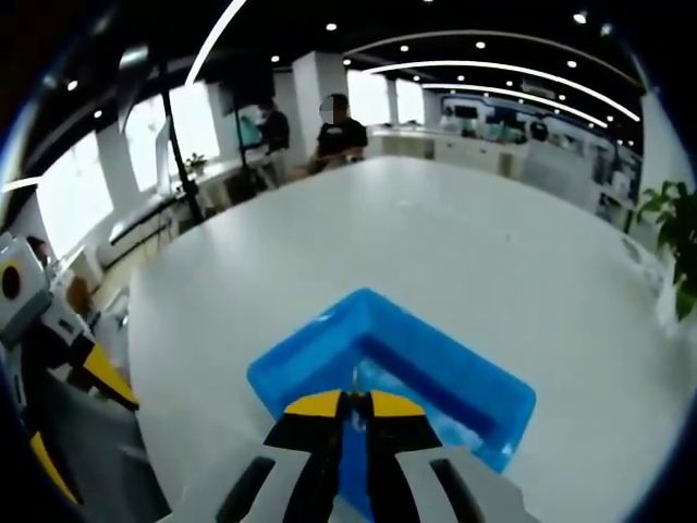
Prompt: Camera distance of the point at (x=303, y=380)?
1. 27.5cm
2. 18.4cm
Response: 2

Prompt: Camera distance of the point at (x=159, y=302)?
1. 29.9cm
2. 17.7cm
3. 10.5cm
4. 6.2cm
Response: 1

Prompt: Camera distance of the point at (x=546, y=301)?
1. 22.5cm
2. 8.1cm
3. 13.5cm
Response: 1

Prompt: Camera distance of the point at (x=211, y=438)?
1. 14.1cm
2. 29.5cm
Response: 1

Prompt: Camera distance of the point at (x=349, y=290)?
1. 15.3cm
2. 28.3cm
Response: 2

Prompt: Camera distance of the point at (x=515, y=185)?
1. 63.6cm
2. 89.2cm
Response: 1

